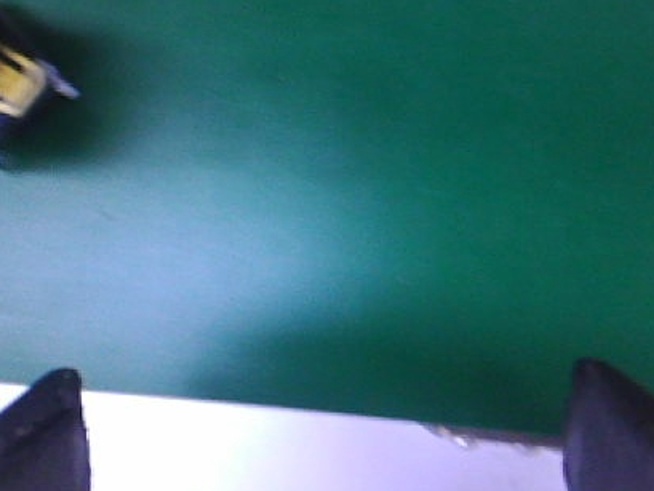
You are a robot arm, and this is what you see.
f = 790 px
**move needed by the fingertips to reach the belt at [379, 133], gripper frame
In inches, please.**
0.4 in to the right, 0.7 in up, 4.1 in forward

